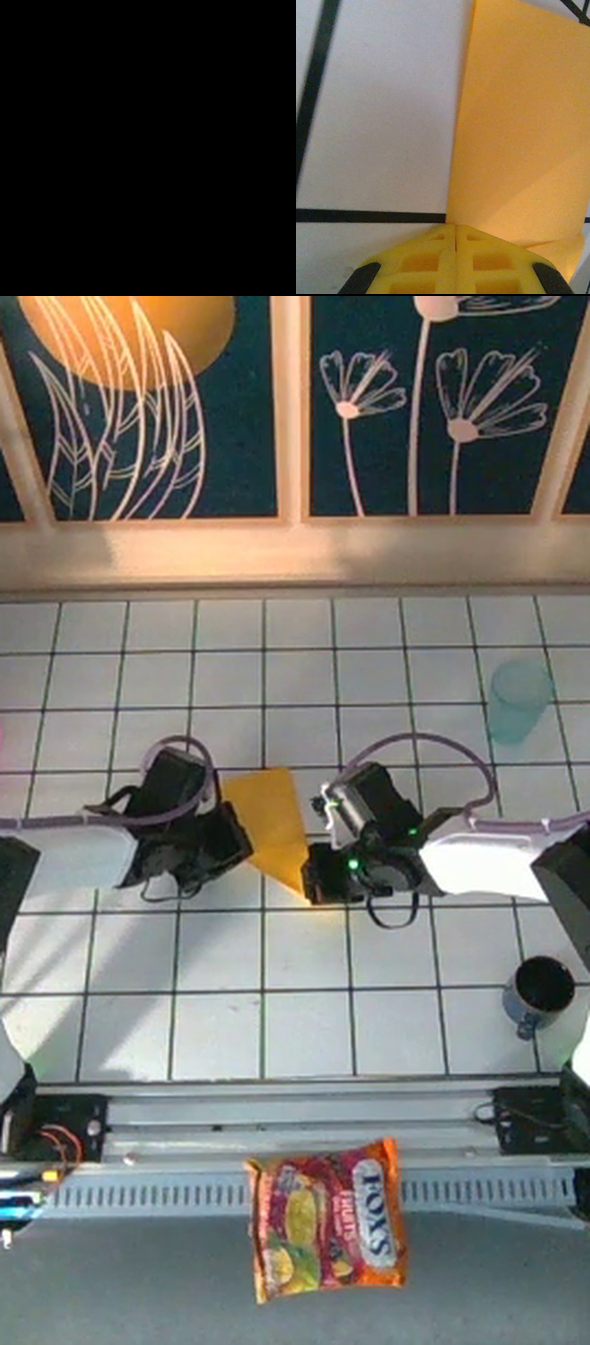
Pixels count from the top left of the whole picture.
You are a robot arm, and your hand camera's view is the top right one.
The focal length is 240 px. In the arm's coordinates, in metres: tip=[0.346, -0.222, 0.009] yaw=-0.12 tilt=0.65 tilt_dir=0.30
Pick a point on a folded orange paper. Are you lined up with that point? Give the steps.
Folded orange paper: pixel (536, 135)
Where the gripper would land if lowered vertically: (453, 236)
Offset right in the image ≈ 0.043 m
Offset up in the image ≈ 0.036 m
Image right, in the arm's axes = (cos(yaw), sin(yaw)) = (cos(-0.12), sin(-0.12)) = (0.993, -0.120)
Image up, in the arm's axes = (-sin(yaw), cos(yaw)) = (0.120, 0.993)
Move = offset right * image right + offset up * image up = 0.043 * (0.993, -0.120) + 0.036 * (0.120, 0.993) = (0.047, 0.031) m
Target = tip + move = (0.346, -0.222) + (0.047, 0.031) = (0.393, -0.191) m
Distance to move = sqrt(0.047^2 + 0.031^2) = 0.056 m
Lined up (within 0.02 m)? 0.056 >= 0.02, so no
